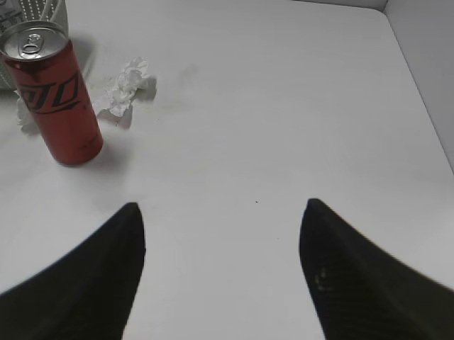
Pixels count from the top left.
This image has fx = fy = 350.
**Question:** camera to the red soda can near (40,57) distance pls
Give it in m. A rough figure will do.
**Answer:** Approx. 0.27 meters

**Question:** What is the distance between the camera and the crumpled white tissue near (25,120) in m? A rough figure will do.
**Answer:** Approx. 0.39 meters

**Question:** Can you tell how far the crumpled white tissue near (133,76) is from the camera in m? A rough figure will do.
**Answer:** Approx. 0.43 meters

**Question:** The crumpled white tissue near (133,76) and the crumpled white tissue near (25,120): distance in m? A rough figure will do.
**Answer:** Approx. 0.13 meters

